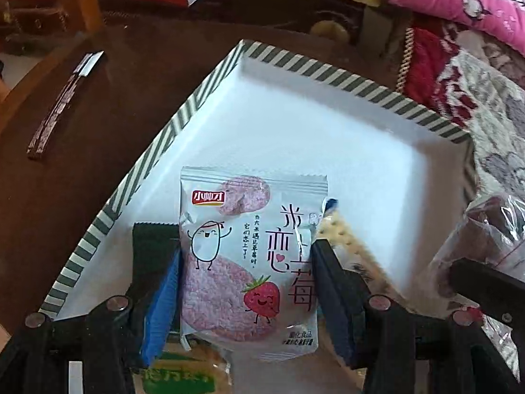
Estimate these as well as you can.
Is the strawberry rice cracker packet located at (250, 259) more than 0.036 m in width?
yes
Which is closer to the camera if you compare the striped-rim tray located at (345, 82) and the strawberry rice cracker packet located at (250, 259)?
The strawberry rice cracker packet is in front.
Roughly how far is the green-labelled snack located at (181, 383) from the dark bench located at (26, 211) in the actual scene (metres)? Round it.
It's about 0.18 m.
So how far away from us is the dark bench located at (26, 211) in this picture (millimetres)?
The dark bench located at (26, 211) sits about 189 mm away.
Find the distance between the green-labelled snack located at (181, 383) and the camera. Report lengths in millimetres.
113 mm or so.
